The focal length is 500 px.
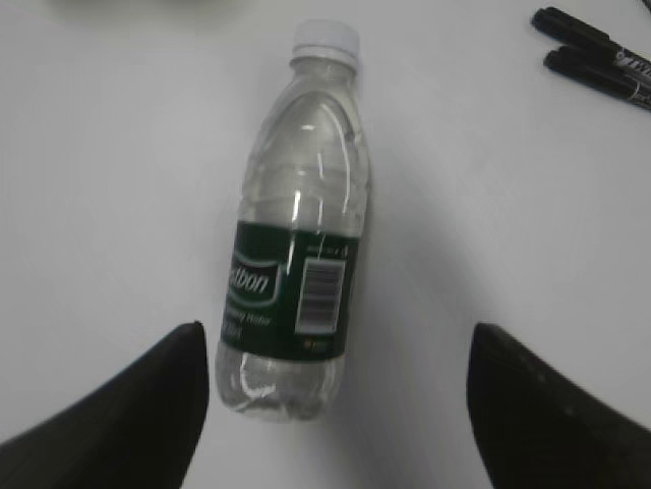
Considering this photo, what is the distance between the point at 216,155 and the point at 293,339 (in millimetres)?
108

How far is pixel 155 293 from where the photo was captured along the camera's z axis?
0.846 ft

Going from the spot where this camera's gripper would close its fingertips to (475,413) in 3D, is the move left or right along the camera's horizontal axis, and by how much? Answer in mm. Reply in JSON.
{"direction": "right", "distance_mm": 31}

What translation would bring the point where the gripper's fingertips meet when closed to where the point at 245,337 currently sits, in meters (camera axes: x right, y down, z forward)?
(-0.036, 0.011, 0.088)

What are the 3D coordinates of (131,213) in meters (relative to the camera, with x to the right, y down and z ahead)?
(-0.099, -0.007, 0.258)

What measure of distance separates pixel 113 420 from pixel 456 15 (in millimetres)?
257

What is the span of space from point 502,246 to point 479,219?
0.019 m

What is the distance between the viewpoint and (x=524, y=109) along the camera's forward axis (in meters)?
0.268

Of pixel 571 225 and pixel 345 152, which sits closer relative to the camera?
pixel 345 152

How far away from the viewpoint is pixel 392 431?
0.862ft

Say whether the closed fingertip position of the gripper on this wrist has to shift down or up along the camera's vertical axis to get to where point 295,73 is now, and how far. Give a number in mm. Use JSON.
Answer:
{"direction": "up", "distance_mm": 108}

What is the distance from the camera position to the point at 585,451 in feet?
0.229

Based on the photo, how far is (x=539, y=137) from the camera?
0.268 metres

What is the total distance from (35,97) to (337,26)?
15.7 centimetres

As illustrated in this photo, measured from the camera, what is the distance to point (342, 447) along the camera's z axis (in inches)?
10.30

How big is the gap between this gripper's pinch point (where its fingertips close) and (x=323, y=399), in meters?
0.106

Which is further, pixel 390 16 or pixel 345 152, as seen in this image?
pixel 390 16

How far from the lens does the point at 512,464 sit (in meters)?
0.096

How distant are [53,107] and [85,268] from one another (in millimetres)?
83

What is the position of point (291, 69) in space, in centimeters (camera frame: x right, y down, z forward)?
(-1.8, -8.2, 26.2)

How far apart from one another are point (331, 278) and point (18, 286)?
0.163 metres

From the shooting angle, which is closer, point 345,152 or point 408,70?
point 345,152

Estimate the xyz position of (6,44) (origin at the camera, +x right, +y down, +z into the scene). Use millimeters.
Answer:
(-162, -93, 256)

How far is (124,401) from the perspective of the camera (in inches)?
3.27

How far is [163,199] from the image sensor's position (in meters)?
0.258
